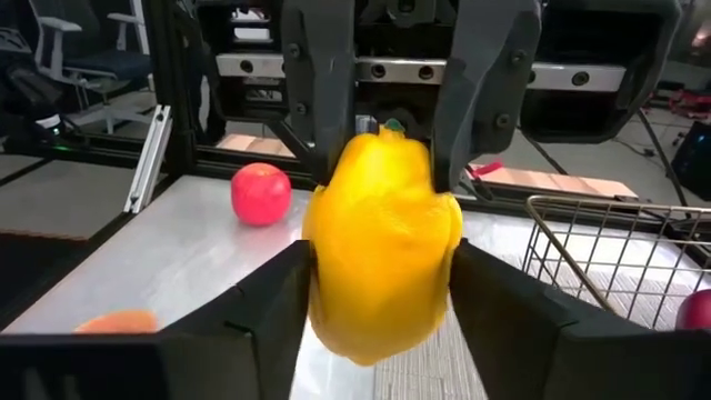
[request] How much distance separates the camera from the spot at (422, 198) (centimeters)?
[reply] approximately 9.9 centimeters
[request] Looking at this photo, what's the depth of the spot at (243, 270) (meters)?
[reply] approximately 0.382 meters
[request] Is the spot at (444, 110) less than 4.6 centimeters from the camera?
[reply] no
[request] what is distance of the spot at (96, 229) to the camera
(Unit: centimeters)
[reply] approximately 41.4 centimeters
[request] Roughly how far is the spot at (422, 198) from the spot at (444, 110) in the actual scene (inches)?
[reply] approximately 1.2 inches
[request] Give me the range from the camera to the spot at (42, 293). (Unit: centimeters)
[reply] approximately 32.7 centimeters
